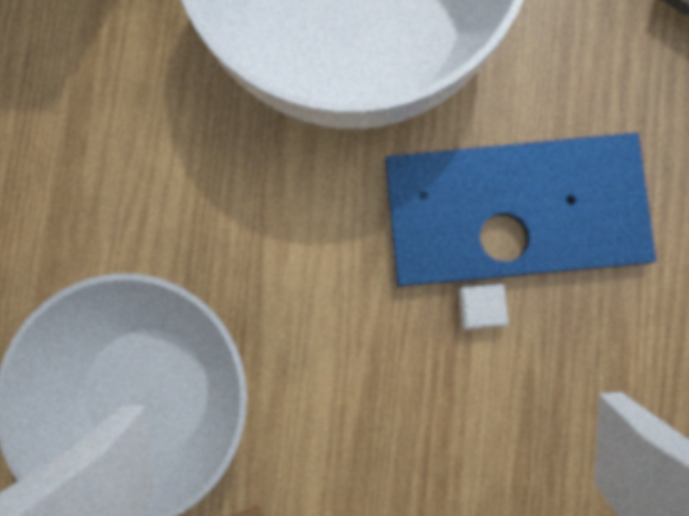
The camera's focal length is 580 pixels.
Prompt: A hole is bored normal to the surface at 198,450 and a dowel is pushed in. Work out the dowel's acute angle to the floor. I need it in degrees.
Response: 38

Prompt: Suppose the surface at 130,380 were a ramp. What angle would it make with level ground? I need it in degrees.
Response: 0

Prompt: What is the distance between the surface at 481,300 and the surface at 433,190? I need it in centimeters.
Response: 6.2

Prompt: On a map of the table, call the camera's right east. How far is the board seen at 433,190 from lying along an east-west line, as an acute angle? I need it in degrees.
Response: 5

